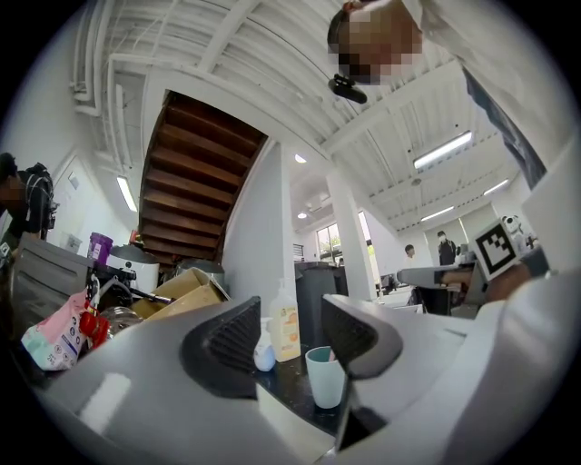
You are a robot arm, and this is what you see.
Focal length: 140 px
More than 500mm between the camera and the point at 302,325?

yes

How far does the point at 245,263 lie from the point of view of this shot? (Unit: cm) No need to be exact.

137cm, roughly.

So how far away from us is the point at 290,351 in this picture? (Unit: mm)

Somewhere near 383mm.

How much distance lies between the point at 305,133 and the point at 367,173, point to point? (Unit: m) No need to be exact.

Best guess: 1.45m.

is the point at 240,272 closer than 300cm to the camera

yes

